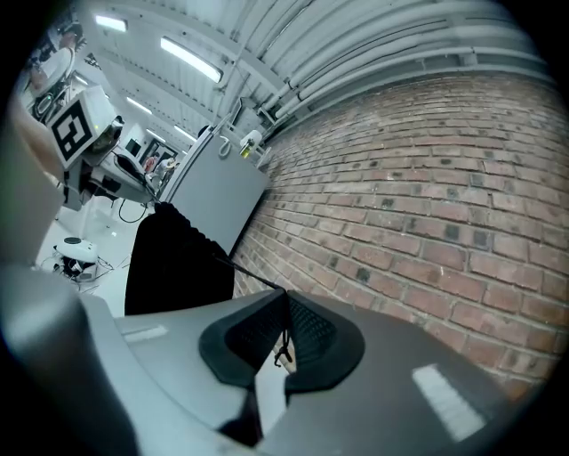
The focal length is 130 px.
I need to know: is the surface at [332, 103] over 68cm from the camera? Yes or no? -> Yes
I want the one farther from the camera, the surface at [260, 189] or the surface at [351, 286]. -> The surface at [260, 189]
Which one is less deep in the scene, the surface at [219, 112] or the surface at [406, 174]? -> The surface at [406, 174]
Depth check: which is nearer the camera, the surface at [263, 140] or the surface at [304, 142]? -> The surface at [304, 142]
distance from the surface at [351, 286] to the surface at [260, 189]? -> 81.3cm
